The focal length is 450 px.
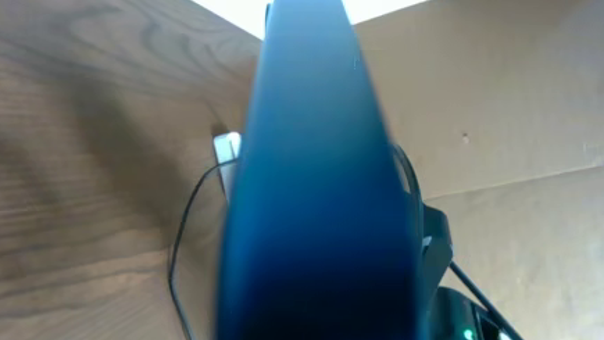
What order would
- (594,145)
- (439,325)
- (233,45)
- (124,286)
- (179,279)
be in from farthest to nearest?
(594,145) → (233,45) → (179,279) → (124,286) → (439,325)

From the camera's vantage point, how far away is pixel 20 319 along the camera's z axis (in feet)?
0.994

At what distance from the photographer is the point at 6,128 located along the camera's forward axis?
33.1 cm

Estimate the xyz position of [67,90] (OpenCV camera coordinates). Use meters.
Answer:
(-0.207, -0.069, 0.398)

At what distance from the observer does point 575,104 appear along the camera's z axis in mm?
881

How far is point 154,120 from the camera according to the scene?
51.9 centimetres

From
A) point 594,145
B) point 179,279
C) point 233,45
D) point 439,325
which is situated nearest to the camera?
point 439,325

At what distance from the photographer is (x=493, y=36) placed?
91.4 cm

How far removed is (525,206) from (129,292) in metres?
0.802

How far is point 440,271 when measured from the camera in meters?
0.282

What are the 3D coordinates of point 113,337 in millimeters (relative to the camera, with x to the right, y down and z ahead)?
(-164, 146, 381)

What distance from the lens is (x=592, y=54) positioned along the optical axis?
34.08 inches

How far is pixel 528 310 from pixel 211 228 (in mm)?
721

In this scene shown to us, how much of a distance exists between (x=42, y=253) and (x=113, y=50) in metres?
0.235

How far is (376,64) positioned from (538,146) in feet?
1.205

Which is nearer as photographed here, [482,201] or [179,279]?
[179,279]

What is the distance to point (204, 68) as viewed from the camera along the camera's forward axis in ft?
2.218

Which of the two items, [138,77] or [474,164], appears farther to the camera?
[474,164]

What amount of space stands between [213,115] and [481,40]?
0.578 metres

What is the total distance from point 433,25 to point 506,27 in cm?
13.8

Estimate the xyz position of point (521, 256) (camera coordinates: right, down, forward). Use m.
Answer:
(0.456, 0.180, 0.933)

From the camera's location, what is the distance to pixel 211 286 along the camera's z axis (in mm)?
557

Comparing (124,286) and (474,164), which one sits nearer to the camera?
(124,286)
